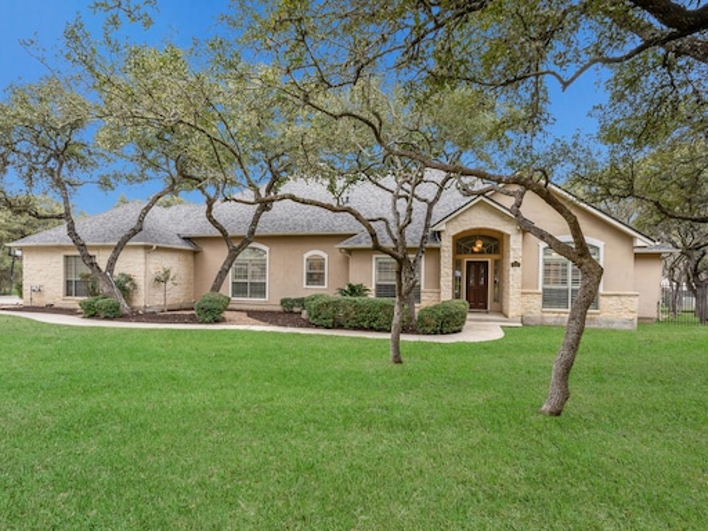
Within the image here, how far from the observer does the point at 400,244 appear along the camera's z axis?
863 centimetres

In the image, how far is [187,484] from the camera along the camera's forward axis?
11.2 feet

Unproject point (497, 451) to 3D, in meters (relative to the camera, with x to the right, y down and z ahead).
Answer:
(1.48, 1.94, 4.26)

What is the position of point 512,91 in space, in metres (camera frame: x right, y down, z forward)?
(3.10, -3.40, 8.30)

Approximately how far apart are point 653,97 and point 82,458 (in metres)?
10.5

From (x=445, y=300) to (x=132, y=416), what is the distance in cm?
1105

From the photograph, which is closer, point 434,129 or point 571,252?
point 571,252

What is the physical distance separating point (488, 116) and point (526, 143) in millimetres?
2230

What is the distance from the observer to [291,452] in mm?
4101

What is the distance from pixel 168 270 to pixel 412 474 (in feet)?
50.6

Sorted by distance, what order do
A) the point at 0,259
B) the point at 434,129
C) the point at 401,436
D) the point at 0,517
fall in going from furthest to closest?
the point at 0,259 → the point at 434,129 → the point at 401,436 → the point at 0,517

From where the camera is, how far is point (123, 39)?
8.86 meters

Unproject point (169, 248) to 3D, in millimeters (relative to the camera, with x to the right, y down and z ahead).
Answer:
(-7935, -723, 17259)

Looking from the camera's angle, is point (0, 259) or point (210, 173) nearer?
point (210, 173)

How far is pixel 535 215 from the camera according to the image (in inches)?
605

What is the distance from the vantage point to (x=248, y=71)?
735cm

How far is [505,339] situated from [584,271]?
21.0 ft

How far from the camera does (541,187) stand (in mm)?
5051

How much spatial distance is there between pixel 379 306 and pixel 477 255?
19.6ft

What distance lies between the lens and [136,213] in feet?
65.8

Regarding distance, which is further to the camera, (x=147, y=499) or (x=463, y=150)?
(x=463, y=150)

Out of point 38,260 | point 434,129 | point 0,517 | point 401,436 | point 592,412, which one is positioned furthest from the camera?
point 38,260

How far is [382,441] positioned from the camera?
4.45m
